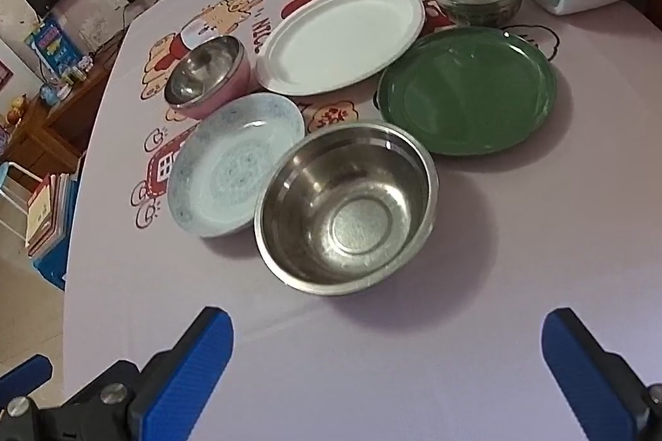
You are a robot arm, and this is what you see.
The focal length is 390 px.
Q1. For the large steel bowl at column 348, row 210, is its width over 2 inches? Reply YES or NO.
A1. YES.

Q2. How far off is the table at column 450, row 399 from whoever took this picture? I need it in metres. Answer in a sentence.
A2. In camera coordinates, the table at column 450, row 399 has a depth of 0.256 metres.

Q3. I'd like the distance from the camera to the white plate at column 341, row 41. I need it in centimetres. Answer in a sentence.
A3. The white plate at column 341, row 41 has a depth from the camera of 48.0 centimetres.

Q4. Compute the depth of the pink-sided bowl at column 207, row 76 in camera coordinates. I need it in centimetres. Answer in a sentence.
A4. The depth of the pink-sided bowl at column 207, row 76 is 46.2 centimetres.

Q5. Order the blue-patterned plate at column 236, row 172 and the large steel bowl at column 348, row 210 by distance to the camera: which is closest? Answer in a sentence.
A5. Of the blue-patterned plate at column 236, row 172 and the large steel bowl at column 348, row 210, the lower depth value goes to the large steel bowl.

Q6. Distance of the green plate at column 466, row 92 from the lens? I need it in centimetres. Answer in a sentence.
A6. From where the picture was taken, the green plate at column 466, row 92 is about 37.8 centimetres away.

